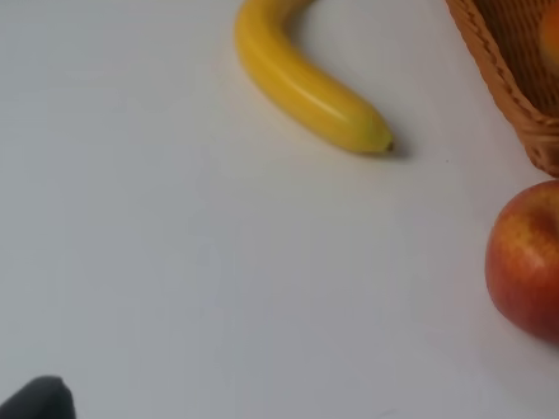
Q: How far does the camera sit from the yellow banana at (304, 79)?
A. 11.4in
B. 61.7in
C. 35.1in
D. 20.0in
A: D.
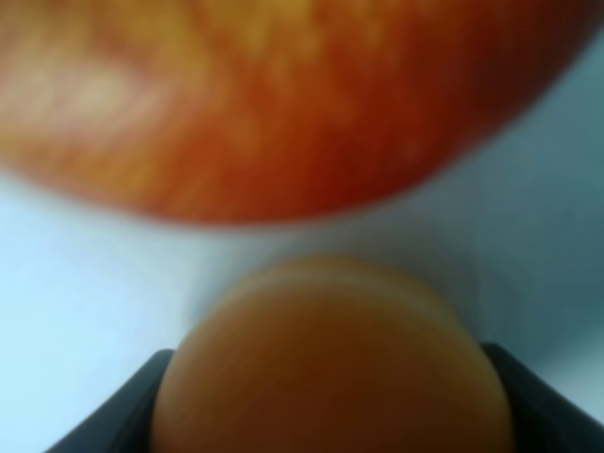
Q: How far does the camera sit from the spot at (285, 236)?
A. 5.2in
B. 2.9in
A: A.
